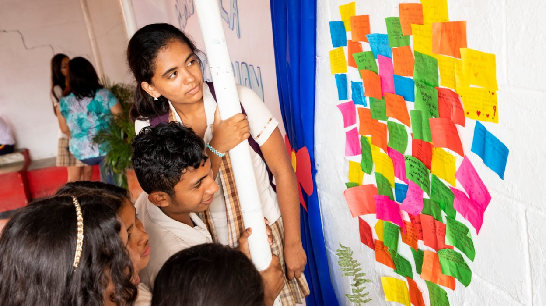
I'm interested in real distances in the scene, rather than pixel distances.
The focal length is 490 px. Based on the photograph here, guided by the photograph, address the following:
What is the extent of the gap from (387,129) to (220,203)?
0.59m

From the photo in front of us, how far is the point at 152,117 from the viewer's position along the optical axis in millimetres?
1622

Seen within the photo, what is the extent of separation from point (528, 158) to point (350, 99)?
67cm

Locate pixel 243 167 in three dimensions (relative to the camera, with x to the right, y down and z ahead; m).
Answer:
(-0.08, 0.04, 1.30)

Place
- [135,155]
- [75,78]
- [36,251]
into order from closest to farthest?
[36,251] < [135,155] < [75,78]

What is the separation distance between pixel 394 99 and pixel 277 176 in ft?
1.48

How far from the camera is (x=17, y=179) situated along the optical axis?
5.72 metres

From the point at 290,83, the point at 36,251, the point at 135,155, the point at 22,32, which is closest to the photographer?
the point at 36,251

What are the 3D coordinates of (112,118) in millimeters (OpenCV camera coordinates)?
(-1373, -298, 4182)

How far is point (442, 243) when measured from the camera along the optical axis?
1.32m

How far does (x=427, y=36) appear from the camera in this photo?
1167mm

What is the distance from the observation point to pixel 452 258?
1.31 meters

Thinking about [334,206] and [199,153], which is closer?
[199,153]

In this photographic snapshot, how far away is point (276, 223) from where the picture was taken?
1.68 metres

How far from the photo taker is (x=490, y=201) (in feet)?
3.70

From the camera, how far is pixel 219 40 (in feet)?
3.96

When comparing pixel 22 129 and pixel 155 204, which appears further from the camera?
pixel 22 129

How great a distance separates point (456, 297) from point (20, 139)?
6544 millimetres

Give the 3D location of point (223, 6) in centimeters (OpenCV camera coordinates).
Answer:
(-26, -76, 255)

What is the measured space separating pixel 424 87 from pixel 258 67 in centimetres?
117

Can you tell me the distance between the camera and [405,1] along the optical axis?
1.22m

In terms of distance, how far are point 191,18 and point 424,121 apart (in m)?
2.43
